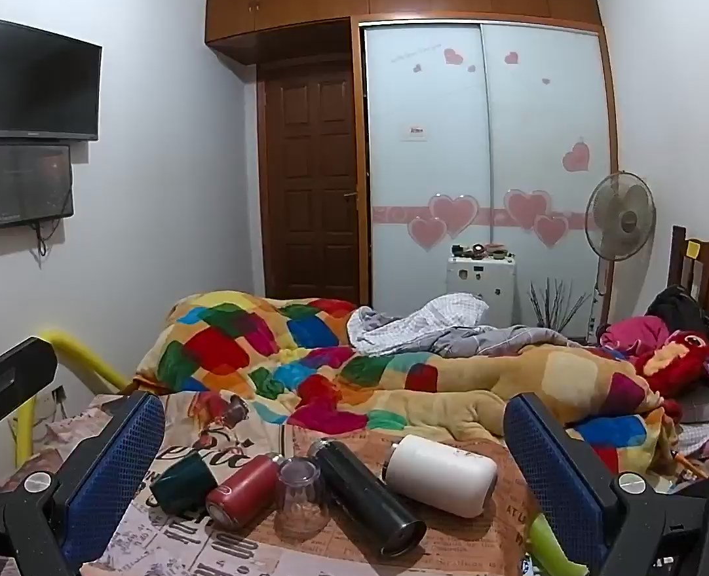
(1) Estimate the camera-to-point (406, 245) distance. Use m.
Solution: 2.36
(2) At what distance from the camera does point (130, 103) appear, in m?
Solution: 1.64
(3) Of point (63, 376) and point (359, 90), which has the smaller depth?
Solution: point (63, 376)
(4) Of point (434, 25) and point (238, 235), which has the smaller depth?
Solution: point (434, 25)
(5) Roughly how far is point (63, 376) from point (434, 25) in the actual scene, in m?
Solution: 2.65
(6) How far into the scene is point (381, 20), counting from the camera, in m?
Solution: 2.02
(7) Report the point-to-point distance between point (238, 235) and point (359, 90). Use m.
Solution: 1.42
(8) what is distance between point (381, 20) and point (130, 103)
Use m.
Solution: 1.49
